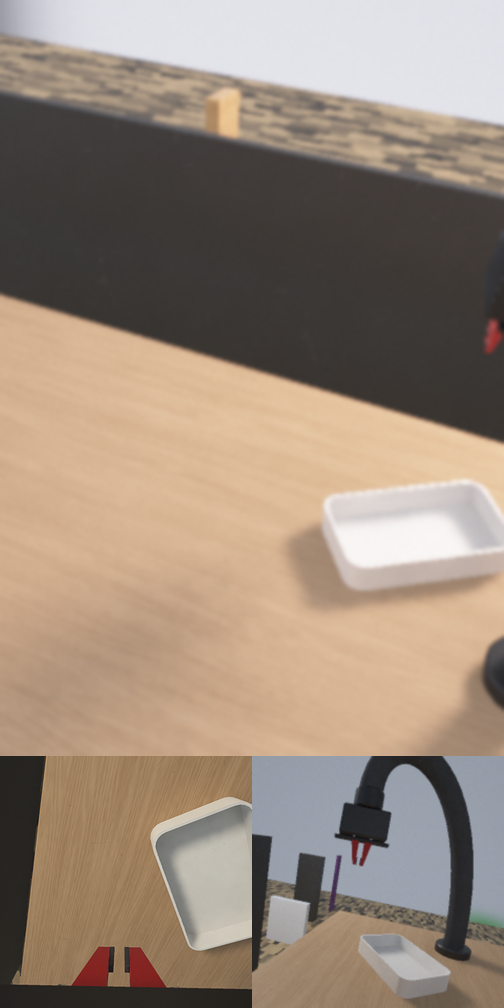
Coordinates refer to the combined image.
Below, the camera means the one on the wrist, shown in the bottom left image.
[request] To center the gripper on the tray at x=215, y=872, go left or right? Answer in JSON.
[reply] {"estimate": "right"}
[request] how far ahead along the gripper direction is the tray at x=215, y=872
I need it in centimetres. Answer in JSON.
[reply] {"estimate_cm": 18.6}
